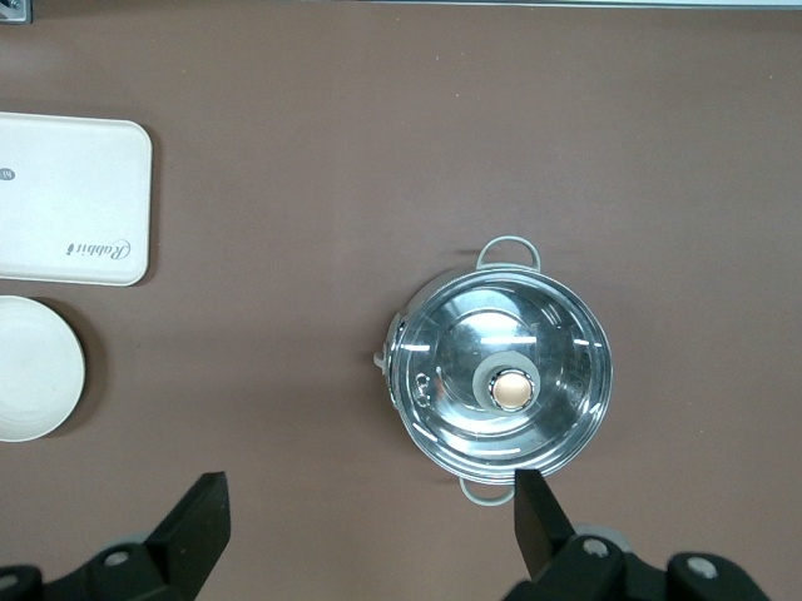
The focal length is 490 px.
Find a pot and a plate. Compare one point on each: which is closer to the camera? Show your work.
Pot: pixel (503, 376), depth ≈ 48.6 cm
Plate: pixel (31, 367), depth ≈ 66.1 cm
Depths: 48.6 < 66.1
Closer: pot
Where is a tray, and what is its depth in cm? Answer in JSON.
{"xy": [69, 197], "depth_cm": 64.8}
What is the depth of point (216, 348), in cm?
66.3
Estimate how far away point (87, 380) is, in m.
0.668
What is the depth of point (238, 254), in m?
0.654
